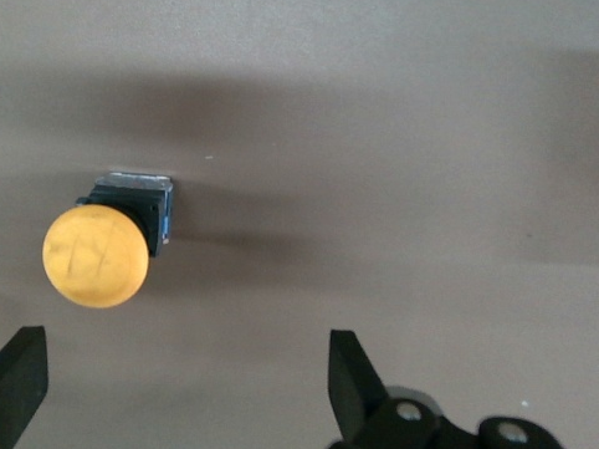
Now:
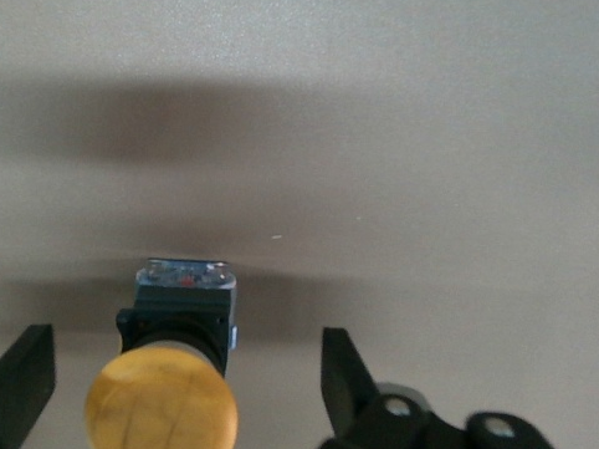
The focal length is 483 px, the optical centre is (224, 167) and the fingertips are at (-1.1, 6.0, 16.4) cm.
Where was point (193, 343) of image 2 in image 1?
[128, 215]
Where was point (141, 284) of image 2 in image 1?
[97, 184]
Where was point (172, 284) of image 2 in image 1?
[122, 185]
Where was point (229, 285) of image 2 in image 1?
[166, 188]
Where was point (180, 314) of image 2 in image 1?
[123, 201]
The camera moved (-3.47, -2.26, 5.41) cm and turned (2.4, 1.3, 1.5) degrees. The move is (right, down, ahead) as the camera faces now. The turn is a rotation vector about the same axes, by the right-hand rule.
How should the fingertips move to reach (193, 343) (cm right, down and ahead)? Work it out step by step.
Match in image 1: (128, 215)
Lens distortion: small
Without the rotation = (128, 215) rotated by (-2.4, -1.3, -1.5) degrees = (118, 238)
Shift in y = 238 − 343 = -105 px
Pixels from centre = 238 − 167 = 71 px
Depth = (focal length × move down − pixels from centre × move ahead) / shift = (483 × (-2.26) − 71 × 5.41) / (-105) = (-1091.58 − 384.11) / (-105) = -1475.69 / (-105) = 14.1 cm
Right of the camera = (x − centre x) × depth / focal length = (193 − 224) × 14.1 / 483 = -0.9 cm
Down from the camera = (y − centre y) × depth / focal length = (343 − 167) × 14.1 / 483 = 5.1 cm
Offset = (right, down, depth) − fingertips = (-0.9, 5.1, 14.1) − (-1.1, 6.0, 16.4) = (0.2, -0.9, -2.3) cm
Is that point where the fingertips would close? maybe
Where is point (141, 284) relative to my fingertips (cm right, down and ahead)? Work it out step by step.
Match in image 1: (97, 184)
Lens distortion: small
Without the rotation = (97, 184) rotated by (-2.4, -1.3, -1.5) degrees = (86, 208)
Shift in y = 208 − 284 = -76 px
Pixels from centre = 208 − 167 = 41 px
Depth = (focal length × move down − pixels from centre × move ahead) / shift = (483 × (-2.26) − 41 × 5.41) / (-76) = (-1091.58 − 221.81) / (-76) = -1313.39 / (-76) = 17.3 cm
Right of the camera = (x − centre x) × depth / focal length = (141 − 224) × 17.3 / 483 = -3.0 cm
Down from the camera = (y − centre y) × depth / focal length = (284 − 167) × 17.3 / 483 = 4.2 cm
Offset = (right, down, depth) − fingertips = (-3.0, 4.2, 17.3) − (-1.1, 6.0, 16.4) = (-1.9, -1.8, 0.9) cm
Is that point where the fingertips would close? maybe
